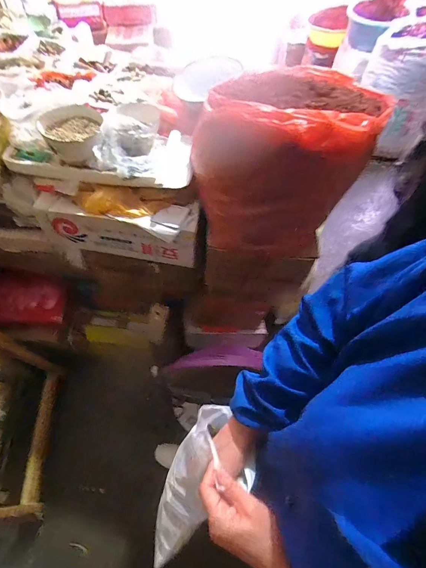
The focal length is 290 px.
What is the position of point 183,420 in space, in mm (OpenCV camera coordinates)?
(-125, 560, 1108)

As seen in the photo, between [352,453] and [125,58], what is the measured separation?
1545mm

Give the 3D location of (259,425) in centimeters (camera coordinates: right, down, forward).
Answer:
(5.9, 19.1, 37.4)

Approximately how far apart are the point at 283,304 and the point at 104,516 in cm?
117.1

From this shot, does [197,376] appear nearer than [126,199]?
No

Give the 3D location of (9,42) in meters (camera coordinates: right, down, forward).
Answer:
(-0.799, -0.918, 1.182)

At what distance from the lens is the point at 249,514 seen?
299mm

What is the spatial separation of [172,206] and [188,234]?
7.7 cm

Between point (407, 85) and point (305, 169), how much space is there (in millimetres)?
1481

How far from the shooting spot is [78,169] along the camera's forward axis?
712mm

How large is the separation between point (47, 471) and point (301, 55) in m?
2.794

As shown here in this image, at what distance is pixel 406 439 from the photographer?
20.2cm

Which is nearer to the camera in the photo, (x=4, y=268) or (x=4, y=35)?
(x=4, y=268)

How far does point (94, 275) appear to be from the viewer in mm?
907

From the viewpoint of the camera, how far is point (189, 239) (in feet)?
2.433

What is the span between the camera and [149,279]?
893 mm

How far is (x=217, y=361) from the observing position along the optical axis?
0.754 meters

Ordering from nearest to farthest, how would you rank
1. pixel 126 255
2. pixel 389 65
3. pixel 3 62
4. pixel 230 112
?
pixel 230 112 → pixel 126 255 → pixel 3 62 → pixel 389 65

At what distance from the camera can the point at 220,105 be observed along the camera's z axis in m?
0.588

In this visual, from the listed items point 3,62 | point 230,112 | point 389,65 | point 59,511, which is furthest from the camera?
point 389,65

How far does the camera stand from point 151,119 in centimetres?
78.8

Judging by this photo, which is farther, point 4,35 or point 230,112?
point 4,35

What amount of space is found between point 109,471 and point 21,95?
1.298 m
